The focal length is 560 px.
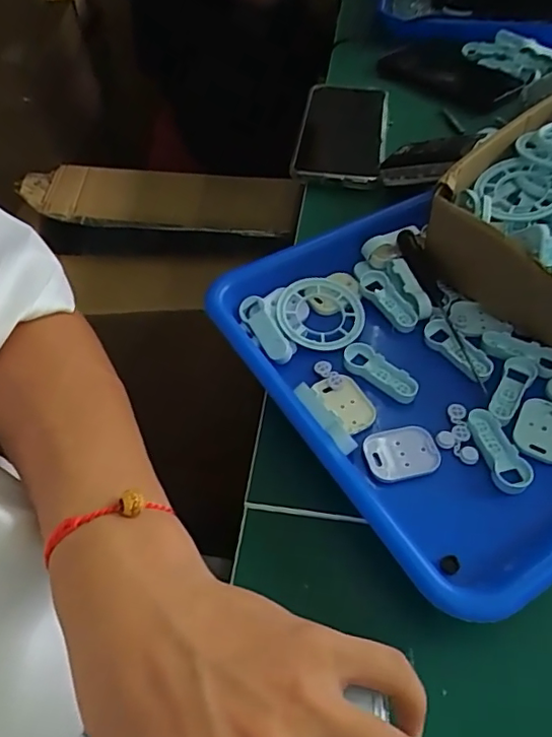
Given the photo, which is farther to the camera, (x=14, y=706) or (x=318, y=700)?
(x=14, y=706)

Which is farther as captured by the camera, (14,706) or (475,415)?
(475,415)

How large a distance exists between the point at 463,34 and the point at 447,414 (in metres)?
0.467

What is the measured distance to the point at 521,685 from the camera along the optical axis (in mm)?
254

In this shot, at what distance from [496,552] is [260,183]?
2.197 feet

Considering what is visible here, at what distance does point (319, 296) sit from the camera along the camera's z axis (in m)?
0.380

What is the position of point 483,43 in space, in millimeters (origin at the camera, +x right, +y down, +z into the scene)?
(218, -342, 594)

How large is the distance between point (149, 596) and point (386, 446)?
0.546ft

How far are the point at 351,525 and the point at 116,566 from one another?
0.454ft

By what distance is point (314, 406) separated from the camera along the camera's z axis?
31.1 cm

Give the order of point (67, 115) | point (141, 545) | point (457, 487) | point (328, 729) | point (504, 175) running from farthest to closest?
point (67, 115) → point (504, 175) → point (457, 487) → point (141, 545) → point (328, 729)

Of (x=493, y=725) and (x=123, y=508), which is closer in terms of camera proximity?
(x=123, y=508)

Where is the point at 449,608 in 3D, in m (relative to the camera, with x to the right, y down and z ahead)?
(0.074, 0.102, 0.240)

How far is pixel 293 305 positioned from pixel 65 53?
113.4cm

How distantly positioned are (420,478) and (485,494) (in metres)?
0.034

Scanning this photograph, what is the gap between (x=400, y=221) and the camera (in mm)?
405

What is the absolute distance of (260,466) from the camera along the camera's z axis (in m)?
0.337

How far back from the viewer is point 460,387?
1.107ft

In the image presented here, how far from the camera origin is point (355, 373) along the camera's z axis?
347 millimetres

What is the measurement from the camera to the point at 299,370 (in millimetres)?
354

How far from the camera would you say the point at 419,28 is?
611 millimetres

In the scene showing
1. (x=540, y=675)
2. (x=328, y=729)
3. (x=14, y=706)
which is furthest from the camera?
(x=540, y=675)

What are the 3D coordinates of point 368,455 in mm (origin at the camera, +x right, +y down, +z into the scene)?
(51, 48, 311)
